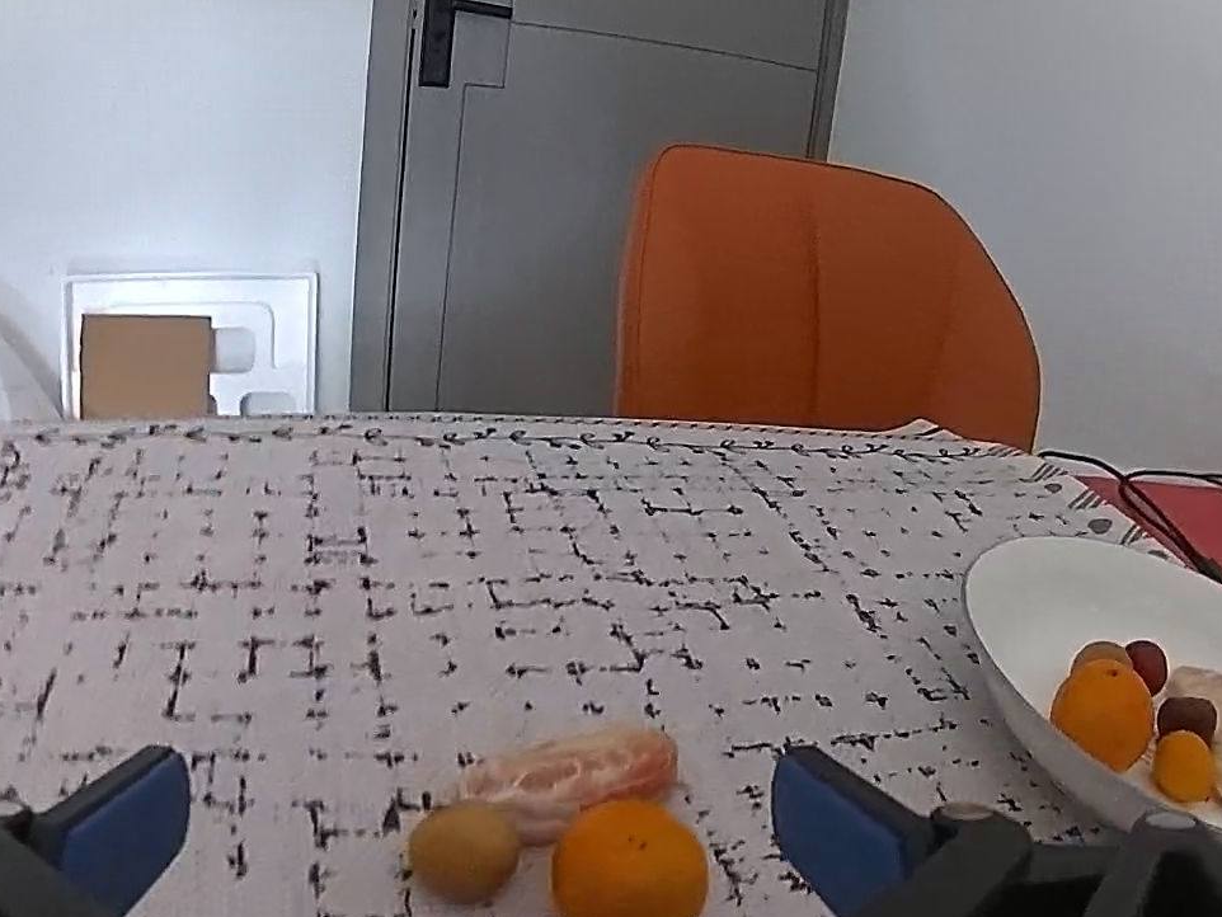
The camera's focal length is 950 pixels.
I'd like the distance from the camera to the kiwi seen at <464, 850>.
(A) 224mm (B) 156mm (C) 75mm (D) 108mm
(A)
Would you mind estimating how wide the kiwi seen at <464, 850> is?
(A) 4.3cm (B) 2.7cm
(B)
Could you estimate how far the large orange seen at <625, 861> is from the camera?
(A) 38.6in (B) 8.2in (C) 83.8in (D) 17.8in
(B)
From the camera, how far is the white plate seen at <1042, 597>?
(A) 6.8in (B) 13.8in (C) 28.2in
(B)
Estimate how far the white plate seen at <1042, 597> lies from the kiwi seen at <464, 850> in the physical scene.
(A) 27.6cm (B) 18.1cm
(A)
